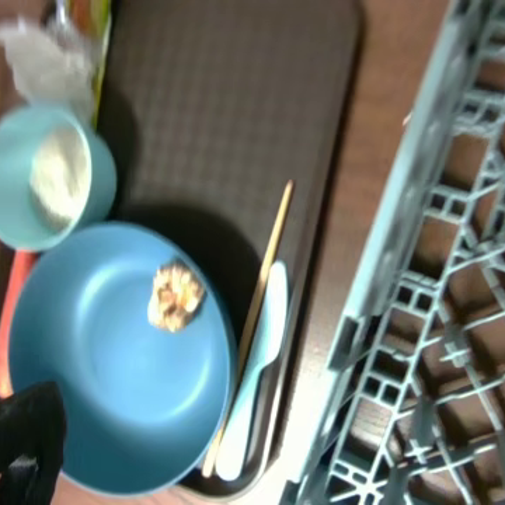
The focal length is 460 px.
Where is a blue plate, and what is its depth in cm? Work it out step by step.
Pixel: (143, 378)
Edge pixels: (57, 245), (191, 468)
Span in the image = sqrt((191 - 57)^2 + (468 - 245)^2) = 260 px
Actual span: about 19.9 cm
Depth = focal length * actual span / span in the image = 460 * 19.9 / 260 = 35.2 cm
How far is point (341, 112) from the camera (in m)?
0.34
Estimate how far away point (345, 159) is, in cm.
34.1
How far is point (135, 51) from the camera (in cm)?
40.0
